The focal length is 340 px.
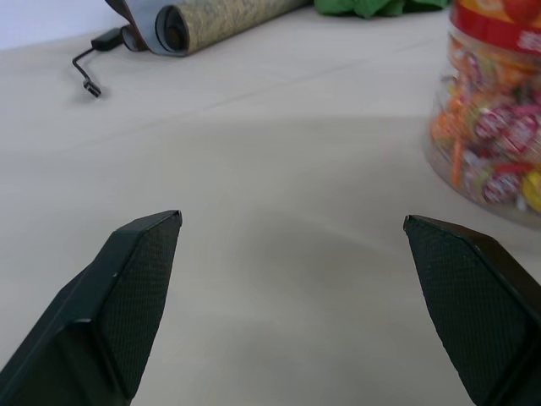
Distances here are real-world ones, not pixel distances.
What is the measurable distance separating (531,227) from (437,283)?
0.445 ft

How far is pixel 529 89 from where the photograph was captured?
0.150 meters

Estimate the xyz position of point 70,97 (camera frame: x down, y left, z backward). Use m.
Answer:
(-0.114, 0.212, -0.356)

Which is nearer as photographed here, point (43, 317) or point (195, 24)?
point (43, 317)

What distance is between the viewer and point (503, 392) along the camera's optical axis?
6.0 cm

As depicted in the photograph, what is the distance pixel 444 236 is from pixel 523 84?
0.118m

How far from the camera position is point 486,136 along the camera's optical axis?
0.568ft

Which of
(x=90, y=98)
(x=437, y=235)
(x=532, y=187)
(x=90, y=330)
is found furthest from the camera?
(x=90, y=98)

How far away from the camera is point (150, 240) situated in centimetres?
7.7

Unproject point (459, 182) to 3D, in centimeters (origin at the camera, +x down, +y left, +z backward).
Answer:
(-1.3, -11.3, -19.7)

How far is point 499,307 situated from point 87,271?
0.079 meters

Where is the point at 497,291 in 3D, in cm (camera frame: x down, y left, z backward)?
(1.7, -4.4, -6.3)

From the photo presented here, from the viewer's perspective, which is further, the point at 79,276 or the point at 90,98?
the point at 90,98

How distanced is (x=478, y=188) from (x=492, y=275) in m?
0.145

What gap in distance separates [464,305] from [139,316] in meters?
0.069

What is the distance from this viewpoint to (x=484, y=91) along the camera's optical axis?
168mm

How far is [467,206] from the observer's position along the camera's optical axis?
193 mm

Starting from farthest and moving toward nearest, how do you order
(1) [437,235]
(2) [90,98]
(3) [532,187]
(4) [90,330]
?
1. (2) [90,98]
2. (3) [532,187]
3. (1) [437,235]
4. (4) [90,330]

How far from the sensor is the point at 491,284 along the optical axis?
65 millimetres

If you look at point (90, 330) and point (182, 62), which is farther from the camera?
point (182, 62)

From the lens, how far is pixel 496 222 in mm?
182

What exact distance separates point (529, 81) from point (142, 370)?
0.187m

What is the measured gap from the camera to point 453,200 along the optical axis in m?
0.198
